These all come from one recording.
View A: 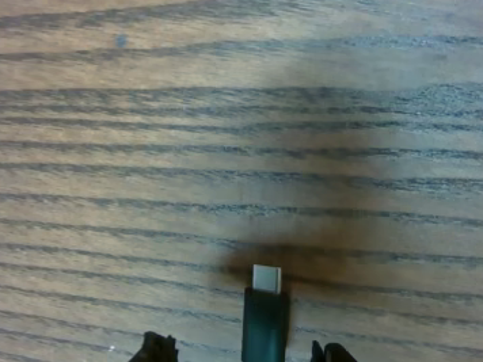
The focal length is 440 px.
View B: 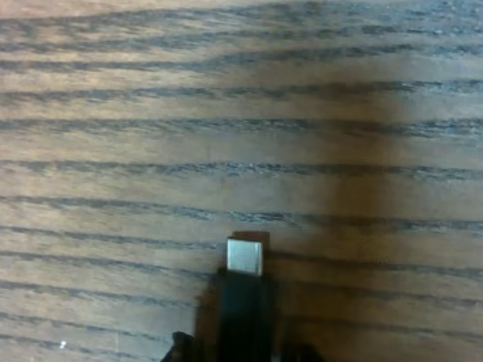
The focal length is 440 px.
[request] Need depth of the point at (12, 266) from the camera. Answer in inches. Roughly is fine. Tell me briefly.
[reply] Roughly 4 in from the viewpoint.
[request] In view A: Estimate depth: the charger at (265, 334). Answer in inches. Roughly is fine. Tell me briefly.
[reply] Around 4 in.
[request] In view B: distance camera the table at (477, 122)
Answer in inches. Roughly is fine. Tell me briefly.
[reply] Around 3 in.
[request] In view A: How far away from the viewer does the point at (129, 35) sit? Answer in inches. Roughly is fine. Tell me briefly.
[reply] Depth: 5 in.
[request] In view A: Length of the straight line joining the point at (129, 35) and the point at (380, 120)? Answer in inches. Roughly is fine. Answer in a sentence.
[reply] That's roughly 3 in.
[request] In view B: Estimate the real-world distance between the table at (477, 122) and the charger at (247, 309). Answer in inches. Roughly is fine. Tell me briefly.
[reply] Approximately 2 in.
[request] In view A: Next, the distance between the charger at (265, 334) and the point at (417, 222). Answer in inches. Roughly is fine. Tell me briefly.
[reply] Close to 2 in.
